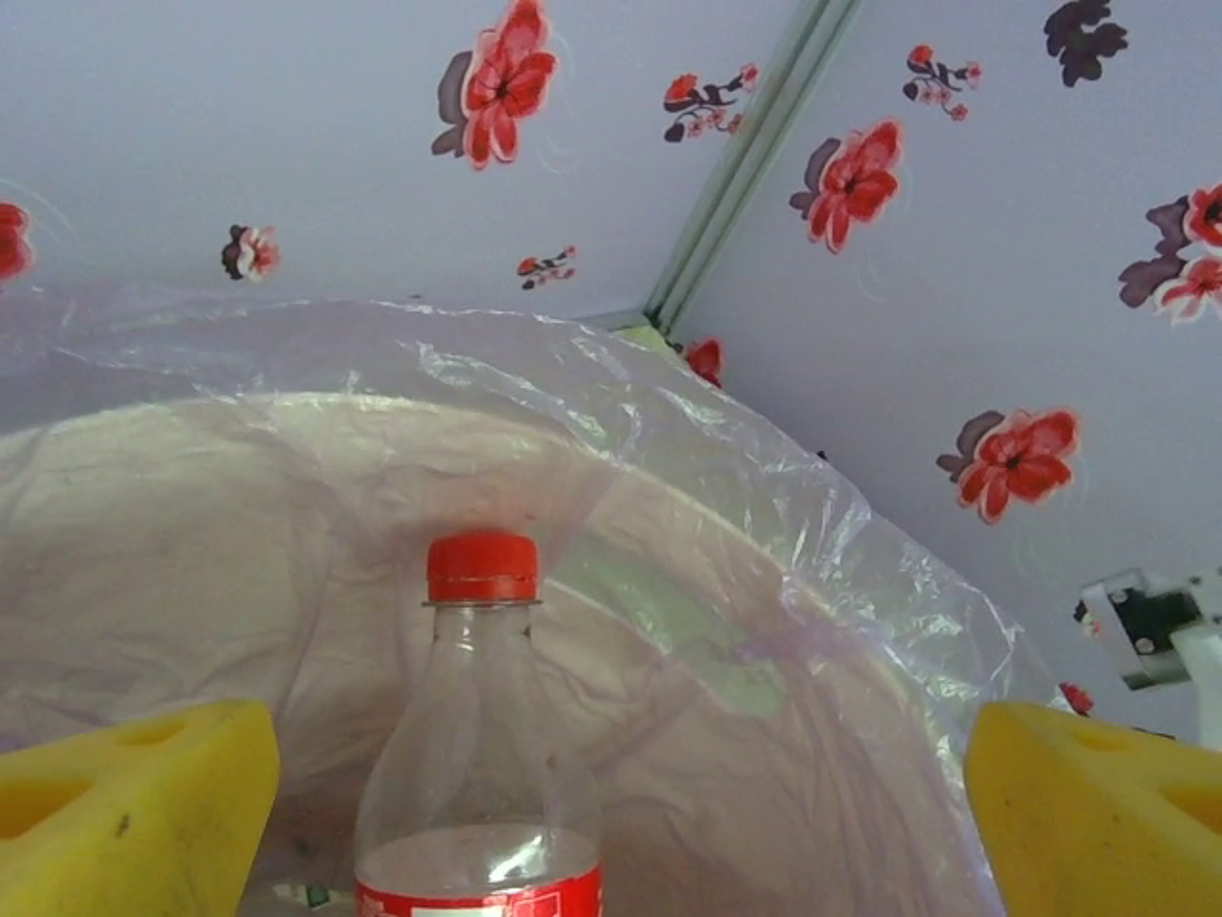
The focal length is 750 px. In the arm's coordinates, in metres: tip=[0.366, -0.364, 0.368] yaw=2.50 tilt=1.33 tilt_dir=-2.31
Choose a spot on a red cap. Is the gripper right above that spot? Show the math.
Red cap: at (484, 568)
Going straight down, the gripper lands at: (437, 911)
Error right in the picture ~ -0.007 m (measured in the arm's xy plane; from this camera angle, the point appears right of the landing spot)
Error up in the picture ~ 0.075 m
Picture right, in the arm's axes = (cos(yaw), sin(yaw)) = (cos(2.50), sin(2.50)) = (-0.801, 0.598)
Picture up, in the arm's axes = (-sin(yaw), cos(yaw)) = (-0.598, -0.801)
Move = error right * picture right + error up * picture up = -0.007 * (-0.801, 0.598) + 0.075 * (-0.598, -0.801) = (-0.039, -0.064) m
Target = tip + move = (0.366, -0.364) + (-0.039, -0.064) = (0.327, -0.428) m
Distance to move = sqrt((-0.039)**2 + (-0.064)**2) = 0.075 m
Lined up (within 0.02 m)? 0.075 >= 0.02, so no
